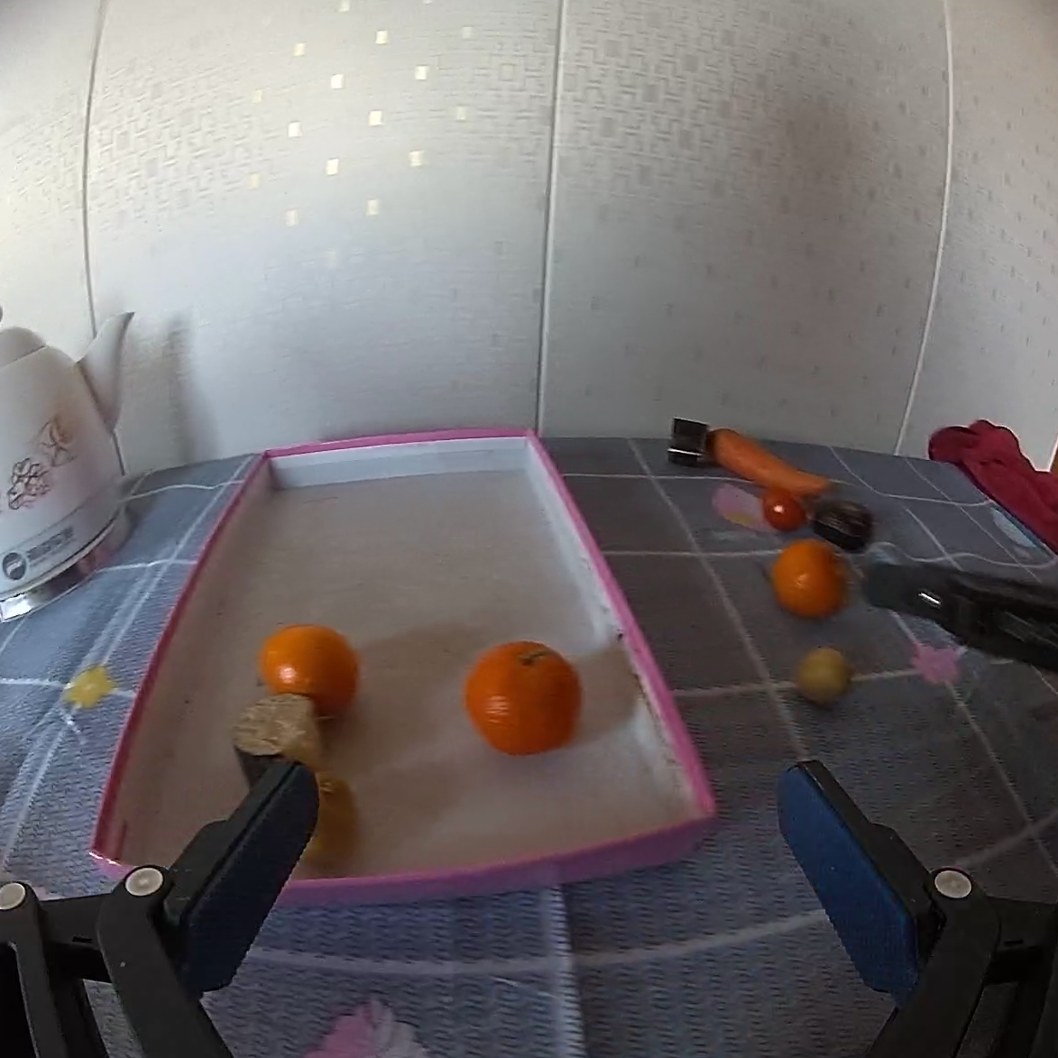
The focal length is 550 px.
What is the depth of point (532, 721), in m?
0.172
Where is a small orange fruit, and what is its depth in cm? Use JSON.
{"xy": [523, 689], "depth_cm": 17.2}
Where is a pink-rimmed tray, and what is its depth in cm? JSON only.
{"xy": [443, 547], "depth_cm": 29.5}
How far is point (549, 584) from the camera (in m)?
0.272
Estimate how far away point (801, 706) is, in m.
0.214
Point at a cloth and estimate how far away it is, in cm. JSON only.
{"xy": [999, 461], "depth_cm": 44.1}
